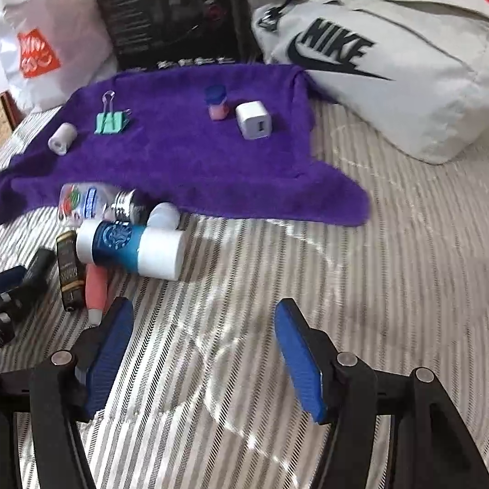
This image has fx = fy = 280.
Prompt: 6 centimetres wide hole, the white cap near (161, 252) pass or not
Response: Yes

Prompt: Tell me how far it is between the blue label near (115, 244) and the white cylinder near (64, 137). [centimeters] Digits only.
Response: 21.7

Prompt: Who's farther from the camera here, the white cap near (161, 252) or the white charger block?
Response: white charger block

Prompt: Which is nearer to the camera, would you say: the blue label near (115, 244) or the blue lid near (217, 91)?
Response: blue label

